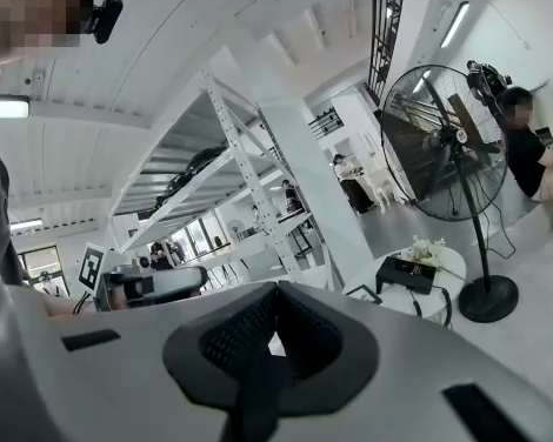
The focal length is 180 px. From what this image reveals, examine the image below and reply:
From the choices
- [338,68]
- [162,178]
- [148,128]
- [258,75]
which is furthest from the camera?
[338,68]

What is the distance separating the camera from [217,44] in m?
1.112

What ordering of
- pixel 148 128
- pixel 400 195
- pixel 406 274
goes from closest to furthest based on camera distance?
1. pixel 406 274
2. pixel 148 128
3. pixel 400 195

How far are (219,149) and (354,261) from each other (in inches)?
43.90

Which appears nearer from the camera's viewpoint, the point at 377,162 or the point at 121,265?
the point at 121,265

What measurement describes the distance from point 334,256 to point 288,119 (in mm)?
941

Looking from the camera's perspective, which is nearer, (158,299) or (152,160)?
(158,299)

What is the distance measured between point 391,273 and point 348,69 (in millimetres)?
6845

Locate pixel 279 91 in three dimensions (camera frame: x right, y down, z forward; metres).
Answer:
(0.015, -0.874, 1.007)

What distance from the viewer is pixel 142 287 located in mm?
184

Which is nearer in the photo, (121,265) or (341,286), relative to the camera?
(121,265)

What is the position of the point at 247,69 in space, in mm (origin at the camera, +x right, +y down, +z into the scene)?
(-231, -1135, 1051)

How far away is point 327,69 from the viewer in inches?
174.12

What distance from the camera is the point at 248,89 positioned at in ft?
3.543

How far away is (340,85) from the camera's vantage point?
4.786 m

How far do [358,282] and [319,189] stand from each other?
575 mm

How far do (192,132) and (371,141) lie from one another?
3.184 meters

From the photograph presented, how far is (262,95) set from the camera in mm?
1054

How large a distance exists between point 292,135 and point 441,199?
3.000ft

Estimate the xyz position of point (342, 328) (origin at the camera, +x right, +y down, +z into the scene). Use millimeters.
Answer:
(25, 43, 63)

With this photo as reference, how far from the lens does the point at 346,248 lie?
1074mm

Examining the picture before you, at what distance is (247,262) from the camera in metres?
3.935

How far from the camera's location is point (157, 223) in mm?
1209
